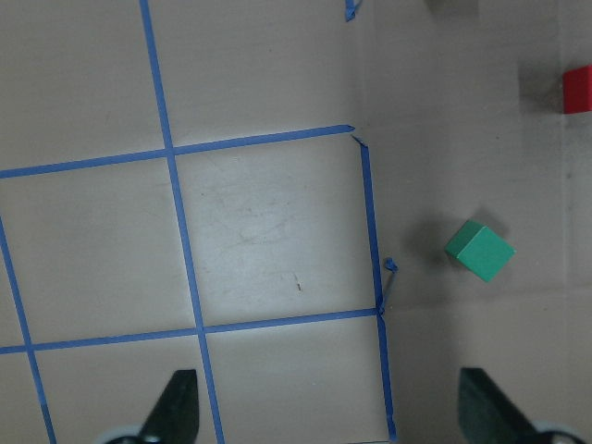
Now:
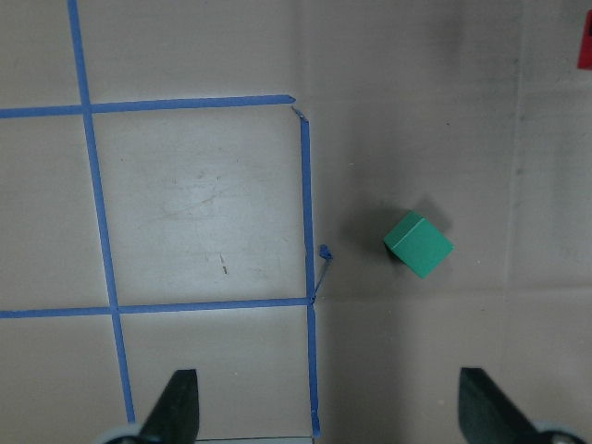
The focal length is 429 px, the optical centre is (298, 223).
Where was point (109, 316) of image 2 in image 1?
[196, 336]
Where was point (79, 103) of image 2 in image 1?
[163, 147]
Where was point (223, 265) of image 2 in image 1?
[297, 282]
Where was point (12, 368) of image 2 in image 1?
[110, 390]
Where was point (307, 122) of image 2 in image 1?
[366, 147]
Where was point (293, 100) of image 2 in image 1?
[352, 128]
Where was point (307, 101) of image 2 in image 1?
[365, 128]
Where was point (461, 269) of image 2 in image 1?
[521, 272]
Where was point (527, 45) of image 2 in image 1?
[566, 60]
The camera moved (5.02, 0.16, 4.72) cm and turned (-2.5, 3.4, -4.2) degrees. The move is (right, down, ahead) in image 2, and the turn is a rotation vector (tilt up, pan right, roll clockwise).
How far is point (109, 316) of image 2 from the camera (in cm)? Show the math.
Match in image 1: (196, 336)
Lens distortion: small
With the camera's turn undone = (196, 336) rotated by (2.5, -3.4, 4.2) degrees = (162, 309)
Disparity in x = 162 - 109 = 53 px
Pixels from centre = 162 - 298 = -136 px
Depth = (focal length × move right - pixels from centre × move ahead) / disparity = (429 × 5.02 - (-136) × 4.72) / 53 = (2153.58 - (-641.92)) / 53 = 2795.5 / 53 = 52.7 cm
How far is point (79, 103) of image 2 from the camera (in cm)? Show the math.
Match in image 1: (163, 147)
Lens distortion: small
With the camera's turn undone = (163, 147) rotated by (2.5, -3.4, 4.2) degrees = (140, 115)
Disparity in x = 140 - 79 = 61 px
Pixels from centre = 140 - 298 = -158 px
Depth = (focal length × move right - pixels from centre × move ahead) / disparity = (429 × 5.02 - (-158) × 4.72) / 61 = (2153.58 - (-745.76)) / 61 = 2899.34 / 61 = 47.5 cm
